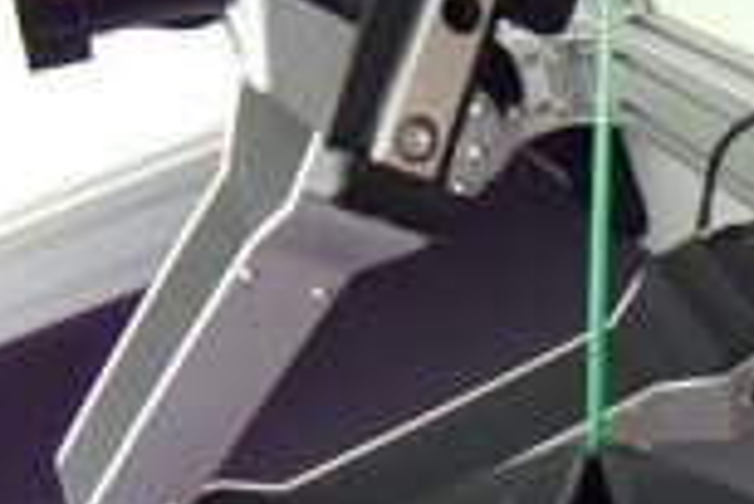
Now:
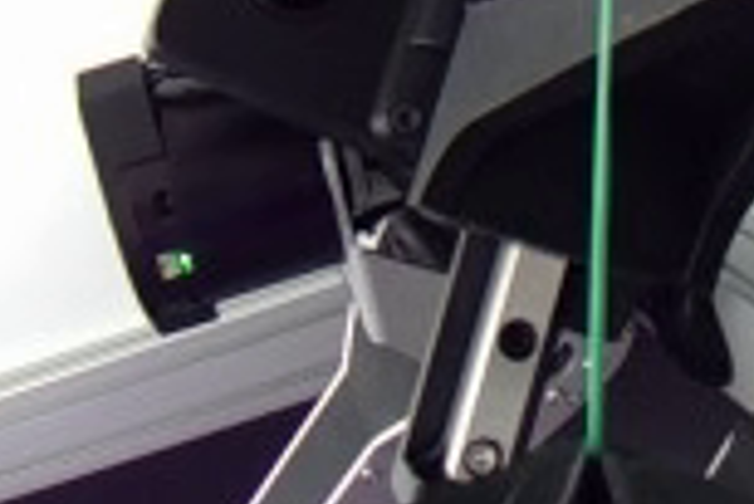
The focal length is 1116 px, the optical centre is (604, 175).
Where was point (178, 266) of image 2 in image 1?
moved
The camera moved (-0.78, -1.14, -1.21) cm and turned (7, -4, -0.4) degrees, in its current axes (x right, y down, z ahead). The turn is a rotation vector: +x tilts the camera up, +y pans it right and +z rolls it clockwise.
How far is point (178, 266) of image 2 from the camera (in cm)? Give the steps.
Match in image 1: it moved, so can't triangulate
Depth ≈ 23.9 cm
